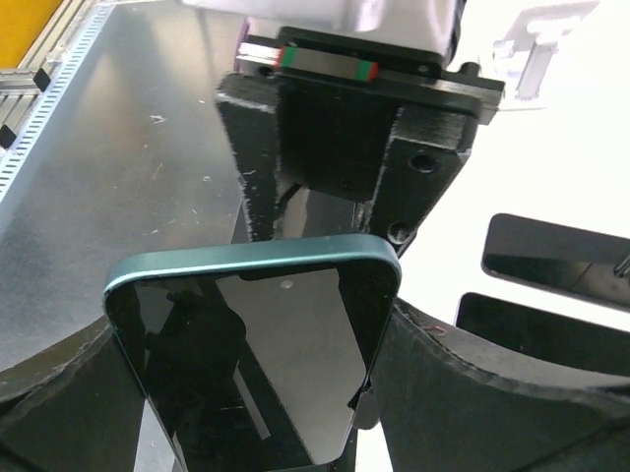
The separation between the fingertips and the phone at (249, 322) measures 42 millimeters.
